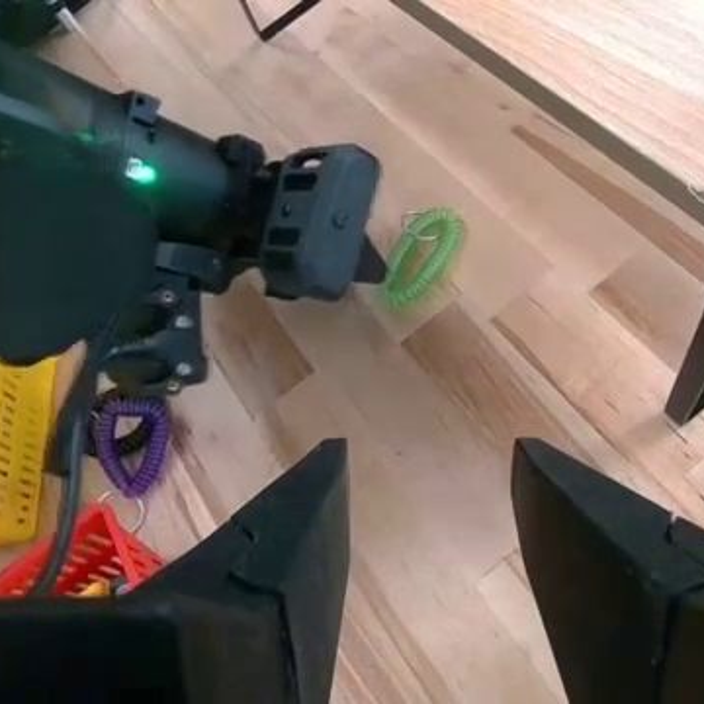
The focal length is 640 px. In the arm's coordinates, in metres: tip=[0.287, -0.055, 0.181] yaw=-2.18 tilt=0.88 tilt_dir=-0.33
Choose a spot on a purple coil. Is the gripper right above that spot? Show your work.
Purple coil: at (135, 440)
Going straight down, the gripper lands at: (548, 590)
Offset right in the image ~ -0.212 m
Offset up in the image ~ 0.082 m
Image right, in the arm's axes = (cos(yaw), sin(yaw)) = (cos(-2.18), sin(-2.18)) = (-0.572, -0.820)
Image up, in the arm's axes = (-sin(yaw), cos(yaw)) = (0.820, -0.572)
Move = offset right * image right + offset up * image up = -0.212 * (-0.572, -0.820) + 0.082 * (0.820, -0.572) = (0.189, 0.127) m
Target = tip + move = (0.287, -0.055) + (0.189, 0.127) = (0.476, 0.072) m
Length of the move = sqrt(0.189**2 + 0.127**2) = 0.228 m
Lined up (within 0.02 m)? 0.228 >= 0.02, so no
